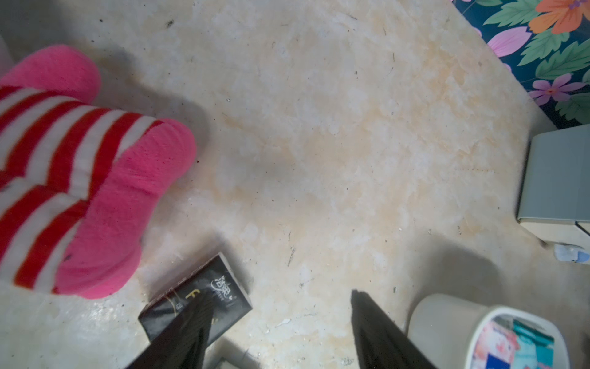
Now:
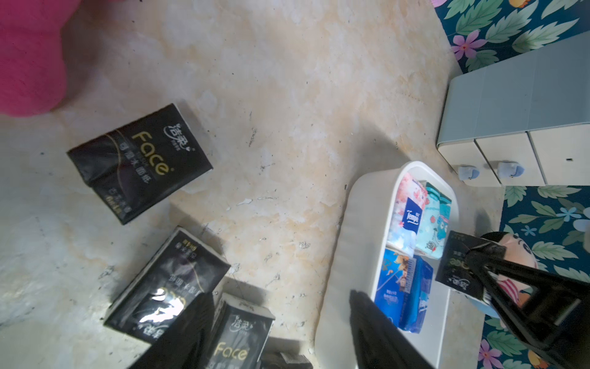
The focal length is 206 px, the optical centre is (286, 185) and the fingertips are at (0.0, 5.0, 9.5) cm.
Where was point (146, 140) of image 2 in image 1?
[196, 296]
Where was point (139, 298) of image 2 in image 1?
out of view
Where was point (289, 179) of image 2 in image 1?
[330, 292]
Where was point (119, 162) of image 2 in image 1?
[175, 319]
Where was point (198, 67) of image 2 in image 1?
[243, 203]
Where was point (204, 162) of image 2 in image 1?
[245, 305]
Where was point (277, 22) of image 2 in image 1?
[315, 139]
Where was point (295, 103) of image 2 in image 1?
[334, 213]
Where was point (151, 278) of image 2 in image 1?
out of view
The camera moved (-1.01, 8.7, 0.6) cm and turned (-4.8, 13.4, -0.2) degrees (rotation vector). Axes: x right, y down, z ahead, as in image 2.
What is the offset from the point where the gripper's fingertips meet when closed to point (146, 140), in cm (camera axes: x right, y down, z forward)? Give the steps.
Same point in image 1: (196, 296)
Lens distortion: small
Without the rotation = (196, 296) rotated by (4.8, -13.4, 0.2) degrees = (136, 288)
Parallax in y = 288 - 140 = 148 px
Pixels from centre = 288 - 185 = 103 px
Depth = (focal length * move down - pixels from centre * move ahead) / parallax = (206 * 8.7 - 103 * 0.6) / 148 = (1792.2 - 61.8) / 148 = 1730.4 / 148 = 11.7 cm
Right of the camera ≈ -7.9 cm
Down from the camera ≈ -2.4 cm
Offset = (right, down, depth) - fingertips = (-7.9, -2.4, 11.7) - (0.0, 5.0, 9.5) = (-7.9, -7.4, 2.2) cm
Between the fingers? no
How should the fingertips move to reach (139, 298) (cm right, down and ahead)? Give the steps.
Same point in image 1: out of view, so can't triangulate
Depth ≈ 12.4 cm
Right of the camera ≈ -8.9 cm
Down from the camera ≈ 6.4 cm
Offset = (right, down, depth) - fingertips = (-8.9, 6.4, 12.4) - (0.0, 5.0, 9.5) = (-8.9, 1.4, 2.9) cm
Between the fingers? no
